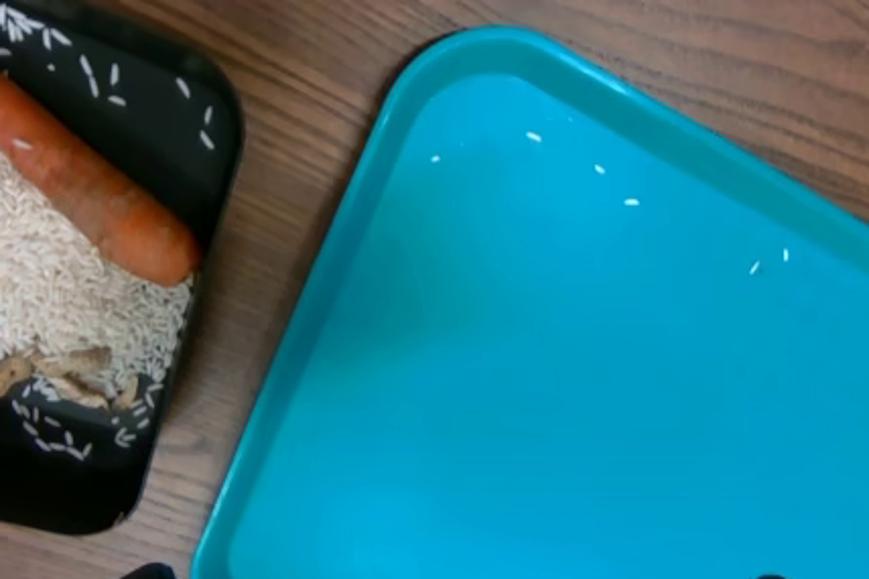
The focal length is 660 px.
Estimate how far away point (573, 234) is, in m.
0.287
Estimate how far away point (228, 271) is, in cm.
27.0
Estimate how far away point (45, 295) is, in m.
0.250
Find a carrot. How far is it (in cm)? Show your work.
Location: (135, 232)
Opposite edges: (10, 159), (49, 115)
Size in pixels = sqrt((49 - 10)**2 + (159 - 115)**2) = 59 px
True size ~ 2.0 cm
Depth = focal length * true size / size in pixels = 660 * 2.0 / 59 = 22.4 cm
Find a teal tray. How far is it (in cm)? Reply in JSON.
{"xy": [636, 393], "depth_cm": 31.7}
